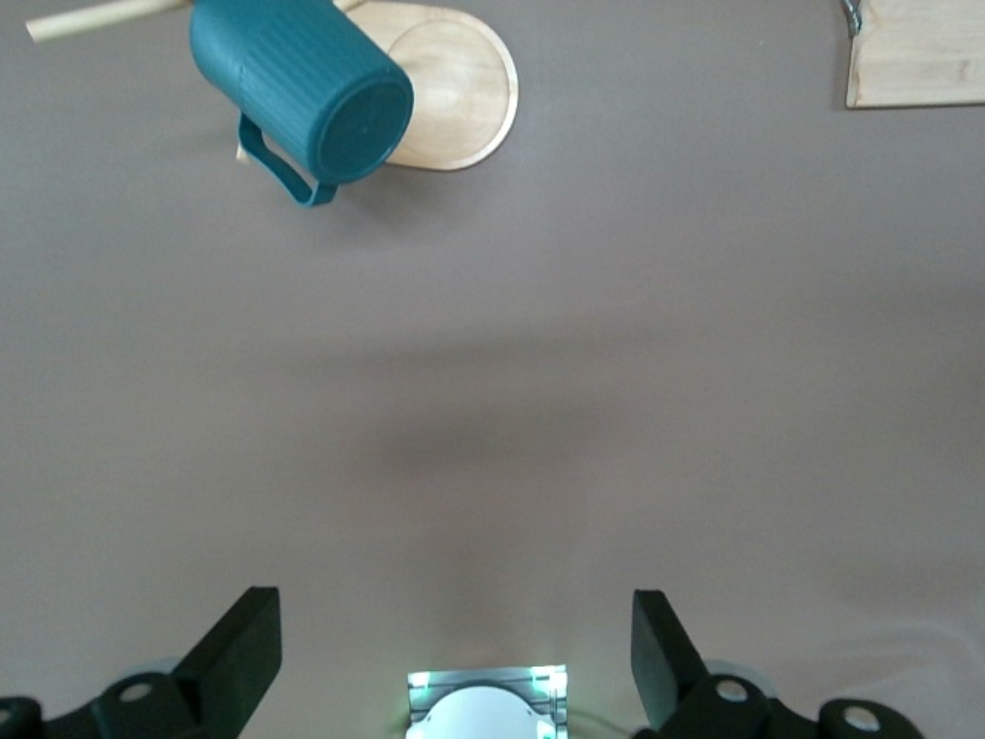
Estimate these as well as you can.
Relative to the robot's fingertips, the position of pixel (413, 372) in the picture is higher.
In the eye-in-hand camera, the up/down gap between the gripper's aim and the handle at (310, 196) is 15.6 cm up.
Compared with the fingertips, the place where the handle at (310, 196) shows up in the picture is higher.
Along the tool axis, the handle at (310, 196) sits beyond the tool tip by 22.5 cm.
